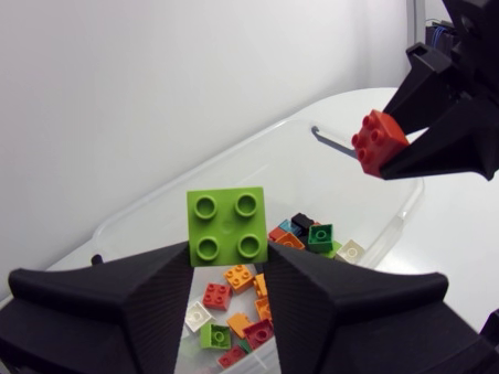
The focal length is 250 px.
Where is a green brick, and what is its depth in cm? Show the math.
Pixel: (229, 225)
Endpoints: (224, 187), (229, 265)
Span in the image = sqrt((229 - 224)^2 + (265 - 187)^2) = 78 px
True span ≈ 3.0 cm
Distance from the camera = focal length * true span / span in the image = 250 * 3.0 / 78 = 9.6 cm
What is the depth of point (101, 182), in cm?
45.0
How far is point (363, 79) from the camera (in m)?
0.870
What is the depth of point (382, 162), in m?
0.131
